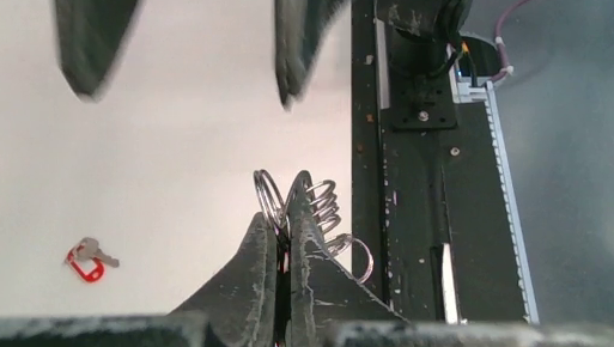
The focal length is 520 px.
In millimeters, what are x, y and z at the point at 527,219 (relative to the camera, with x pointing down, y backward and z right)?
(45, -507, 214)

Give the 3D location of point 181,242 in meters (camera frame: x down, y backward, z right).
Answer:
(0.070, -0.526, -0.129)

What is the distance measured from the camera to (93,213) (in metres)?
0.552

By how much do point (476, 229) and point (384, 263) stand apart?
0.095 m

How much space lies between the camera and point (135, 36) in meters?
0.697

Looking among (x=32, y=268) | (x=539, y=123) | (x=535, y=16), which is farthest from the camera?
(x=535, y=16)

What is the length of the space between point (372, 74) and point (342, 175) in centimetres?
15.0

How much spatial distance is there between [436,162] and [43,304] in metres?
0.424

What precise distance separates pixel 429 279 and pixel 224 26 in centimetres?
42.9

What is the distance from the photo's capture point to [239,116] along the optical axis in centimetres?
60.8

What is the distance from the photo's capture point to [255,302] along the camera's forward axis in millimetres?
84

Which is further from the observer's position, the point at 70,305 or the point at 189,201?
the point at 189,201

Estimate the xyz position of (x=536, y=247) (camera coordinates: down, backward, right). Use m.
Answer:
(0.069, -0.491, 0.216)

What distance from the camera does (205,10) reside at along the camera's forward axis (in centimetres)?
71.4

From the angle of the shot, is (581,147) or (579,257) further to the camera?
(581,147)

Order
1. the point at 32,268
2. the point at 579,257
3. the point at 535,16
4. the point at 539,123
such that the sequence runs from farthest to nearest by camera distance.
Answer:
the point at 535,16
the point at 539,123
the point at 32,268
the point at 579,257

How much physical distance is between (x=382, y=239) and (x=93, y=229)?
0.303 metres

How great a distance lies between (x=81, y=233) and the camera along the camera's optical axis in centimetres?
54.0

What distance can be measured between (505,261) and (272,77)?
0.340m

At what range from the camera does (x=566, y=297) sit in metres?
0.465

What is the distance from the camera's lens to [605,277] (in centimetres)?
47.2

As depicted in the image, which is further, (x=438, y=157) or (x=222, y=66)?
(x=222, y=66)

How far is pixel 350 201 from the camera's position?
53.9 cm
